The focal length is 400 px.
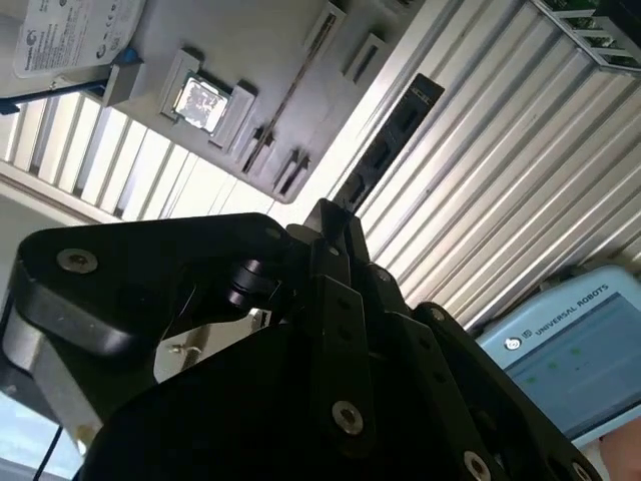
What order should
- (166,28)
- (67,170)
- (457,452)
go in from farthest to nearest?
1. (67,170)
2. (166,28)
3. (457,452)

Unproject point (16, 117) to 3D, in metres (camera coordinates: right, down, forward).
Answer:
(-0.258, -0.104, 0.334)

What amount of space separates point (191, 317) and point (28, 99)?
0.20 m

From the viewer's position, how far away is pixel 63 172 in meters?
0.36

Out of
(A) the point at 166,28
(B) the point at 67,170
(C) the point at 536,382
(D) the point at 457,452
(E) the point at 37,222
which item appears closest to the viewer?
(D) the point at 457,452

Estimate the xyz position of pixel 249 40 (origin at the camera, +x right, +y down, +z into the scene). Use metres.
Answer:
(-0.052, -0.149, 0.293)

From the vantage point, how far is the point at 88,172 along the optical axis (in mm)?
357

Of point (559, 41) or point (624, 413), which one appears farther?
point (624, 413)

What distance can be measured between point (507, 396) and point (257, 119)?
0.28 metres

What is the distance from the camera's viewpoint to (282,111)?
0.32m

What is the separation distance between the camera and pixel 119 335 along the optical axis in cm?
6.5

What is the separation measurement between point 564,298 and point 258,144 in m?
0.32

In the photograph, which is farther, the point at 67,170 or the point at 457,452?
the point at 67,170

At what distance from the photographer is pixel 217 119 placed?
0.31 meters

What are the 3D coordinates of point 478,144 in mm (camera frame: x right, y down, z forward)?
(136, -81, 338)

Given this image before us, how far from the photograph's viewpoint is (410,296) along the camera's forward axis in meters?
0.42

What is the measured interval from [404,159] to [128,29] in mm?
232

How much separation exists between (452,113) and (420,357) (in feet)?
0.94

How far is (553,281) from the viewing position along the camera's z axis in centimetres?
39.6

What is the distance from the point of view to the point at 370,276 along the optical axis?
12.0 centimetres

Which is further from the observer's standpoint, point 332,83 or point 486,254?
point 486,254

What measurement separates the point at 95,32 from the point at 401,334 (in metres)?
0.26

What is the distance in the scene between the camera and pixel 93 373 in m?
0.07
